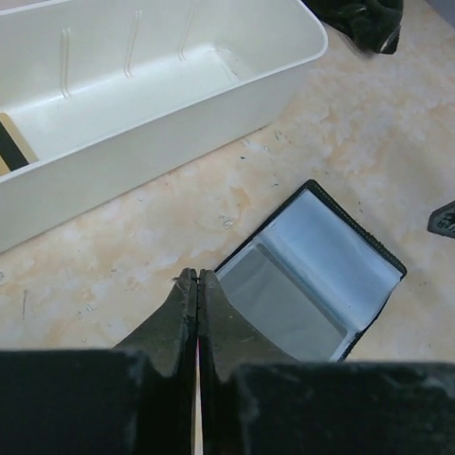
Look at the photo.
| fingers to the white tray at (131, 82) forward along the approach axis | 22.0 centimeters |
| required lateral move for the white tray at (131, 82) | left |
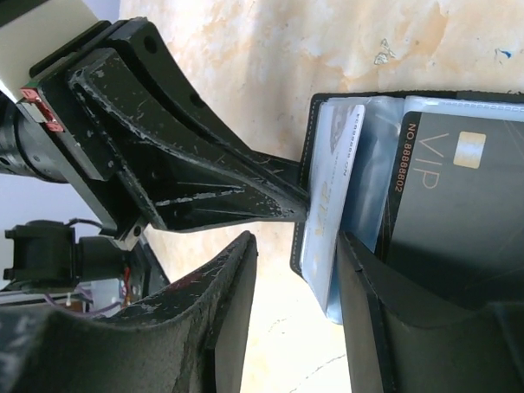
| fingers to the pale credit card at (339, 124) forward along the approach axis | 4.9 centimeters |
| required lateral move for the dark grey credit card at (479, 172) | right |
